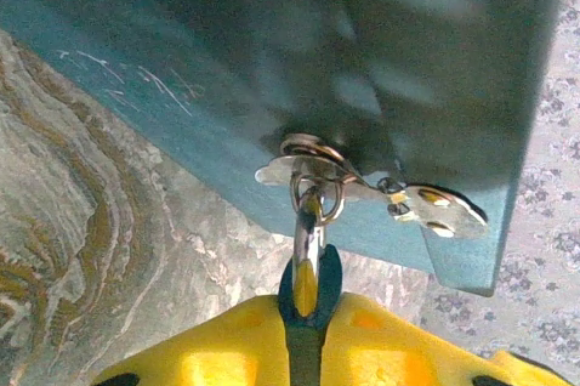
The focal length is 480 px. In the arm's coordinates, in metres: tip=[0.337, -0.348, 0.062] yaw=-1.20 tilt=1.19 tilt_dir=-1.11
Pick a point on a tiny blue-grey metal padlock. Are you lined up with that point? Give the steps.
Tiny blue-grey metal padlock: at (310, 290)
Spot straight below the gripper: (127, 273)
Gap right in the picture: about -0.001 m
Gap up in the picture: about 0.009 m (measured parallel to the ground, though from here the point appears below the landing spot)
Picture right, in the arm's axes = (cos(yaw), sin(yaw)) = (cos(-1.20), sin(-1.20)) = (0.362, -0.932)
Picture up, in the arm's axes = (-sin(yaw), cos(yaw)) = (0.932, 0.362)
Move = gap right * picture right + gap up * picture up = -0.001 * (0.362, -0.932) + 0.009 * (0.932, 0.362) = (0.008, 0.004) m
Goal = tip + move = (0.337, -0.348) + (0.008, 0.004) = (0.345, -0.344) m
Distance to move = sqrt(0.008^2 + 0.004^2) = 0.009 m
Lined up (within 0.02 m)? 0.009 < 0.02, so yes
